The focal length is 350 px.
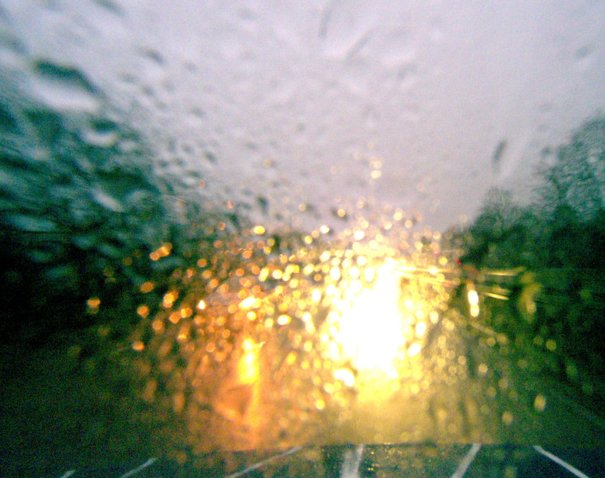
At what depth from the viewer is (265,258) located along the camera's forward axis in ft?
156

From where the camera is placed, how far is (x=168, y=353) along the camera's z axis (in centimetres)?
801

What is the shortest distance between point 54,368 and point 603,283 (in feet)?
33.2

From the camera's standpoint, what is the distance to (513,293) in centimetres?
847

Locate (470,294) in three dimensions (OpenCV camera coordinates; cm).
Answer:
(679, 223, 1291)

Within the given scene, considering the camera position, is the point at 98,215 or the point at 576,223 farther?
the point at 576,223

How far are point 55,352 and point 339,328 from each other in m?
6.85

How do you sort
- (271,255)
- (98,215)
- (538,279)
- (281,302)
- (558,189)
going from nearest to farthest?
(538,279), (281,302), (98,215), (558,189), (271,255)

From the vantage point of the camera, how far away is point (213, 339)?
9.92m

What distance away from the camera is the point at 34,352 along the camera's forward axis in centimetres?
957

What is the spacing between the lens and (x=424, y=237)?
22.4 metres

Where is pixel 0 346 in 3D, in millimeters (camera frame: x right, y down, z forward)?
(-7746, 2904, 10377)

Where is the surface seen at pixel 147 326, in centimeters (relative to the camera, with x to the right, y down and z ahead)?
(-523, 307, 1288)

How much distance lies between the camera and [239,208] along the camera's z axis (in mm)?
39623

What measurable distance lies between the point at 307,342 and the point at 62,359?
5297 millimetres

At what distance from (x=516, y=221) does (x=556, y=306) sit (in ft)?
194

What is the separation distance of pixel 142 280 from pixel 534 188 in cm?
4137

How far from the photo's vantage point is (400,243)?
5536 centimetres

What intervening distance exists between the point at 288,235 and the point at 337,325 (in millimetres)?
65616

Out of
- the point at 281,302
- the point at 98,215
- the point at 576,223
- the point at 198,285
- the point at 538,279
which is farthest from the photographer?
the point at 576,223

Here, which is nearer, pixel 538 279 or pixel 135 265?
pixel 538 279

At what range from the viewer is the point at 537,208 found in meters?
38.7

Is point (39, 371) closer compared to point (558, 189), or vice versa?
point (39, 371)
